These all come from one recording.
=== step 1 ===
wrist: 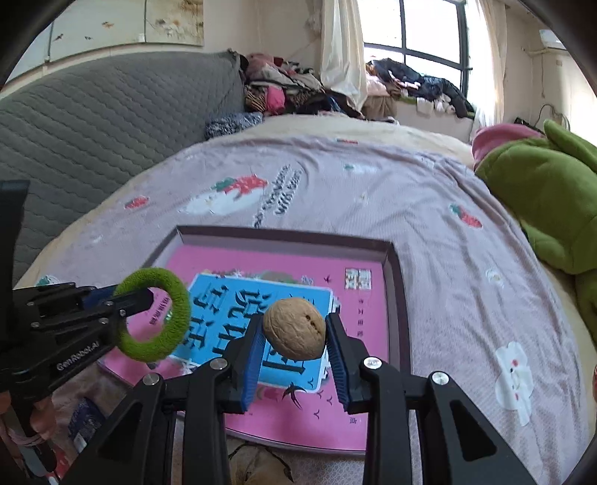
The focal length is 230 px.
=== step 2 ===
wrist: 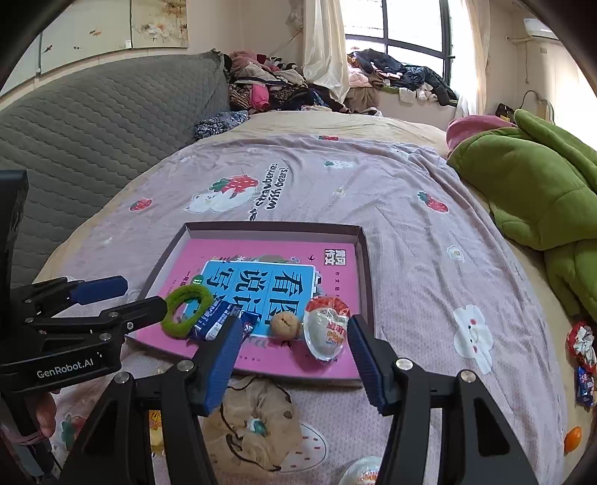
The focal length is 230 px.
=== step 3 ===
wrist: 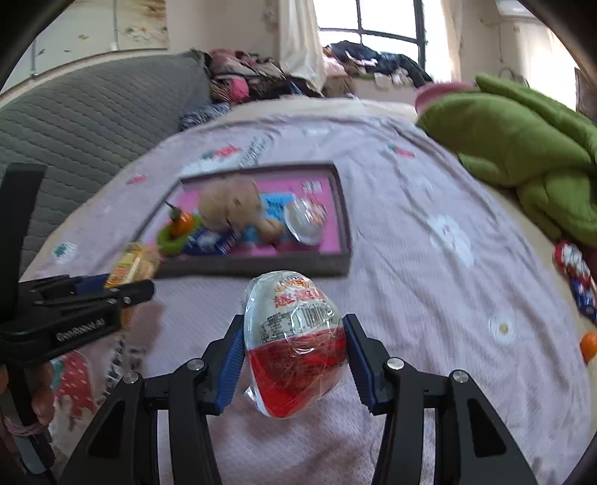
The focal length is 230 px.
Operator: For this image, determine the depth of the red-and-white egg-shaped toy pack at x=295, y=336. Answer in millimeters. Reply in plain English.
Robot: Looks like 93 mm.
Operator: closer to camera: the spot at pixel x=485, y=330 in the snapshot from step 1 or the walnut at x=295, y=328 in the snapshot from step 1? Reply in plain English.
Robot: Looks like the walnut at x=295, y=328 in the snapshot from step 1.
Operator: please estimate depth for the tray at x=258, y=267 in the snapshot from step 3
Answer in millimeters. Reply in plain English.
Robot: It's 237 mm away.
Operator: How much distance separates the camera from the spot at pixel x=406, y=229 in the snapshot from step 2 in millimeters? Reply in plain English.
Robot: About 370 mm from the camera.
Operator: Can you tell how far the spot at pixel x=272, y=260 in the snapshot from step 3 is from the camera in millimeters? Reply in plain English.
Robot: Roughly 230 mm from the viewpoint.
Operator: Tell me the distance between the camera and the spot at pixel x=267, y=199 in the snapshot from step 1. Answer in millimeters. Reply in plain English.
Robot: That's 398 mm.
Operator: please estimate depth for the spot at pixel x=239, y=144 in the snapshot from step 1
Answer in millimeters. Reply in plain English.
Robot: Its depth is about 699 mm.
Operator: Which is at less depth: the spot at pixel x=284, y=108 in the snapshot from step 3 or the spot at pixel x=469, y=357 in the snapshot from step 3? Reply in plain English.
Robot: It's the spot at pixel x=469, y=357 in the snapshot from step 3.
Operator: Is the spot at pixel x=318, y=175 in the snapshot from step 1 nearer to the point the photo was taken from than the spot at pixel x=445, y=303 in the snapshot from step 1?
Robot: no
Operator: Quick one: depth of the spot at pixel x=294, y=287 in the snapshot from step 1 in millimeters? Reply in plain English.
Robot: About 254 mm.
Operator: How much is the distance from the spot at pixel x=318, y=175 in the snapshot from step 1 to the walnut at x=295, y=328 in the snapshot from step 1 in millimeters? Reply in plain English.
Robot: Approximately 421 mm.
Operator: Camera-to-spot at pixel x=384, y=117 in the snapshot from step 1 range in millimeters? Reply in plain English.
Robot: About 1952 mm from the camera.
